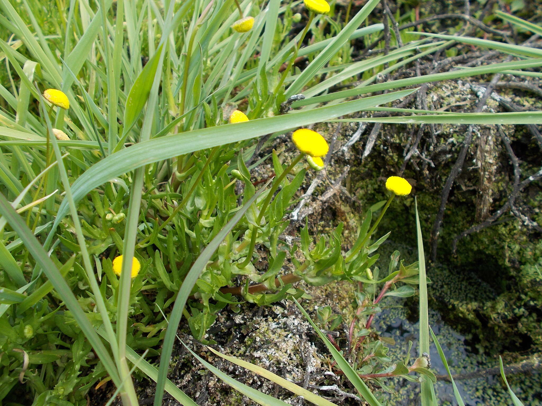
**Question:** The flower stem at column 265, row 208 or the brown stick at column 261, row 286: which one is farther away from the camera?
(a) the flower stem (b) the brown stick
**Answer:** (b)

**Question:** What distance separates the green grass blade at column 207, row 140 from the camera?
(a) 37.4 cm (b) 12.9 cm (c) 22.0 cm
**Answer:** (b)

